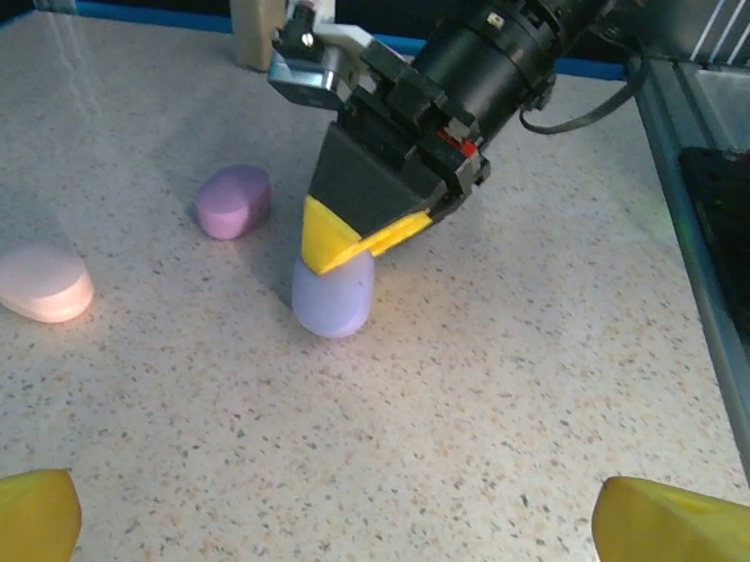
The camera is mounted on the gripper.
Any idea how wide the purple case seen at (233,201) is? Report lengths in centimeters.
It measures about 5.7 cm.
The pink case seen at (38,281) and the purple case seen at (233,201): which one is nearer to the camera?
I'd say the pink case.
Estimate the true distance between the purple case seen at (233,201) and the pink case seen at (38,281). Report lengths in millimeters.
roughly 121 mm
